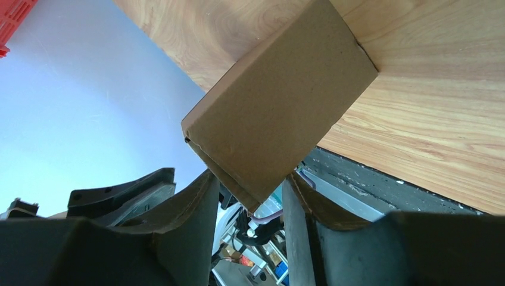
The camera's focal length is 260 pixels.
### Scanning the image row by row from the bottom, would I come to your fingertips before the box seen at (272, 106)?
yes

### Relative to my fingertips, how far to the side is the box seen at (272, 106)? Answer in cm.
right by 1.7

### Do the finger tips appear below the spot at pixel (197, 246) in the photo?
no

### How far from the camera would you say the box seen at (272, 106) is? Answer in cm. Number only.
12.2

